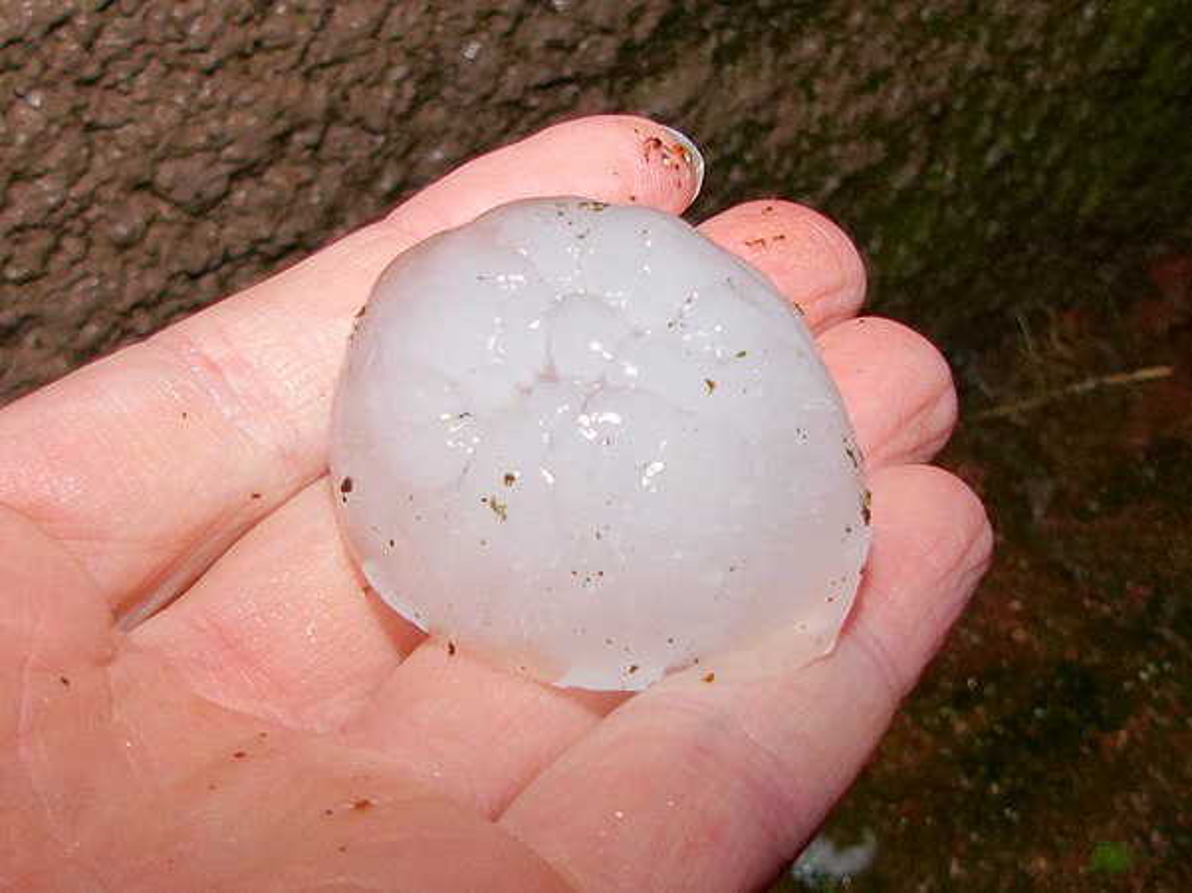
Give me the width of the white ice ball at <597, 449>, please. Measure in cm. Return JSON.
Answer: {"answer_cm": 5.3}
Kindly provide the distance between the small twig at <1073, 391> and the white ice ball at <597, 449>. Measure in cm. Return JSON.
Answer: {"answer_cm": 12.7}
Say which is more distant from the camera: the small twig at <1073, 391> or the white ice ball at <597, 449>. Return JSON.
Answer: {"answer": "small twig"}
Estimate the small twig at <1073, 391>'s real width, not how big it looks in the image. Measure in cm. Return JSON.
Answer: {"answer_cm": 0.2}
